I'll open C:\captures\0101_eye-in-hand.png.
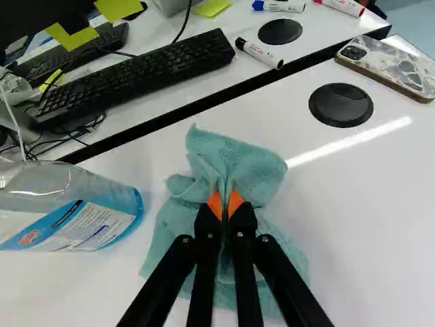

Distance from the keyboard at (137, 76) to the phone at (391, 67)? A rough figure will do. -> Approximately 18 inches
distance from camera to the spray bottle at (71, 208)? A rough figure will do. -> Approximately 6 inches
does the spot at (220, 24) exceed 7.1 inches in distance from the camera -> Yes
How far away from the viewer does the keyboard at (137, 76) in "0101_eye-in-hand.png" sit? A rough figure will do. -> Approximately 13 inches
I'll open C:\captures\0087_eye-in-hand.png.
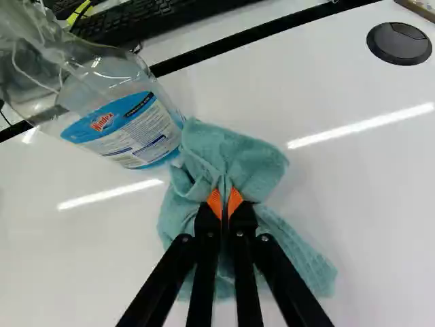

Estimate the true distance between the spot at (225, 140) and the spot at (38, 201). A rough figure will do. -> Approximately 13 inches
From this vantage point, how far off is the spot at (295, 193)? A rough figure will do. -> Approximately 8 inches
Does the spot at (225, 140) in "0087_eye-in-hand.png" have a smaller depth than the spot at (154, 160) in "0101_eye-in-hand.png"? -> Yes
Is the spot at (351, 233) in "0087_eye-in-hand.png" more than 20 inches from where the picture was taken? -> No
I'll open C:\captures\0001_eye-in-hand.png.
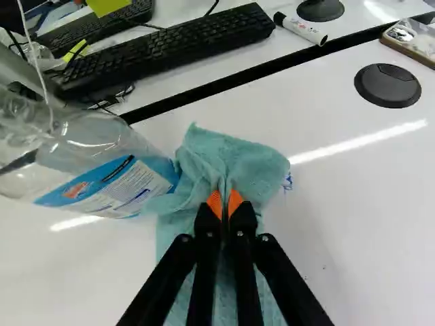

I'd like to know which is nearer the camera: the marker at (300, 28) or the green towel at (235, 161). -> The green towel
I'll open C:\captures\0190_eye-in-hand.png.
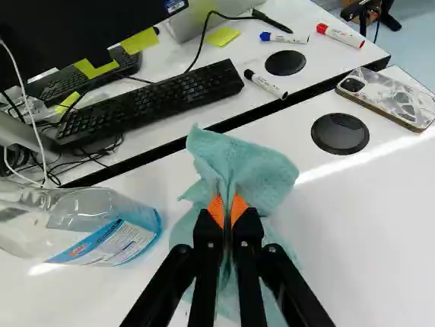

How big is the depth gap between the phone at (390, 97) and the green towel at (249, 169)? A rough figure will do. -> Approximately 6 inches
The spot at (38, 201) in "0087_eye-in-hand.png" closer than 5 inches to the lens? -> No
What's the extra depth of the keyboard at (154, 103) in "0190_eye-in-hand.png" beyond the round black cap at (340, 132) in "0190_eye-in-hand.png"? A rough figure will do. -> Approximately 4 inches
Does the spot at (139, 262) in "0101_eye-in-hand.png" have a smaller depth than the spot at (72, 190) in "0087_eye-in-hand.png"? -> Yes
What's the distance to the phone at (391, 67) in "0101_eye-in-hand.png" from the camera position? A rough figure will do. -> Approximately 10 inches
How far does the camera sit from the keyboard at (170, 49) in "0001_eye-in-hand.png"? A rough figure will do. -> Approximately 12 inches
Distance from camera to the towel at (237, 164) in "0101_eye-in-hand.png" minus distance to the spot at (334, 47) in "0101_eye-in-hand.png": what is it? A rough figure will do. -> Approximately -5 inches
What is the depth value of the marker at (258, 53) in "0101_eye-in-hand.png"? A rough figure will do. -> Approximately 12 inches
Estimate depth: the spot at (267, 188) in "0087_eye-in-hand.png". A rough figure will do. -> Approximately 7 inches
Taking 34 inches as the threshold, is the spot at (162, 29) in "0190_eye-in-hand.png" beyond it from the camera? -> No
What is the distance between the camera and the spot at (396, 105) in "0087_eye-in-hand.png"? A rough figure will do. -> Approximately 8 inches
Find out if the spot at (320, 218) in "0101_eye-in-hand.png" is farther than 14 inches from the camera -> No
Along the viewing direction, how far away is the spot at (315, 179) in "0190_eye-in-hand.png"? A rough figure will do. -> Approximately 11 inches
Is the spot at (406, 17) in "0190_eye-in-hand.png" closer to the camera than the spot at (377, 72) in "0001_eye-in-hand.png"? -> No
